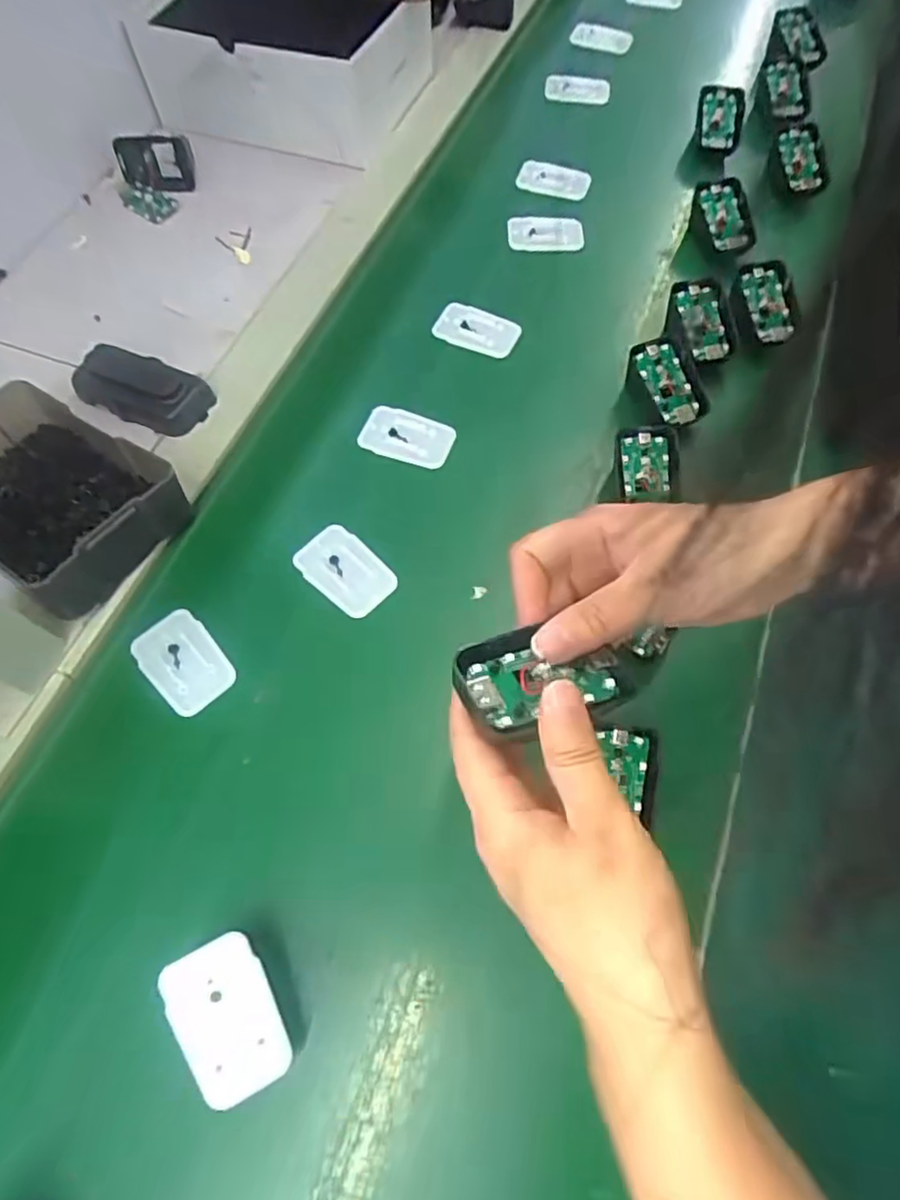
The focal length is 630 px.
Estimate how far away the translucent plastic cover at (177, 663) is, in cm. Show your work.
Edge pixels: (154, 625), (212, 703)
Physical size ≈ 6.3 cm
Apparent size = sqrt((212 - 154)^2 + (703 - 625)^2) = 97 px
Distance from the camera = focal length * physical size / apparent size = 630 * 6.3 / 97 = 40.9 cm
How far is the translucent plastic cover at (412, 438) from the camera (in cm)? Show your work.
Edge pixels: (363, 424), (449, 453)
Physical size ≈ 7.0 cm
Apparent size = sqrt((449 - 363)^2 + (453 - 424)^2) = 91 px
Distance from the camera = focal length * physical size / apparent size = 630 * 7.0 / 91 = 48.5 cm
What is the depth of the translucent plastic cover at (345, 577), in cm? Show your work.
Edge pixels: (310, 540), (379, 605)
Physical size ≈ 6.6 cm
Apparent size = sqrt((379 - 310)^2 + (605 - 540)^2) = 95 px
Distance from the camera = focal length * physical size / apparent size = 630 * 6.6 / 95 = 43.8 cm
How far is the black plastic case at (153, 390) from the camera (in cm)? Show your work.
Edge pixels: (81, 362), (208, 417)
Physical size ≈ 10.6 cm
Apparent size = sqrt((208 - 81)^2 + (417 - 362)^2) = 138 px
Distance from the camera = focal length * physical size / apparent size = 630 * 10.6 / 138 = 48.4 cm
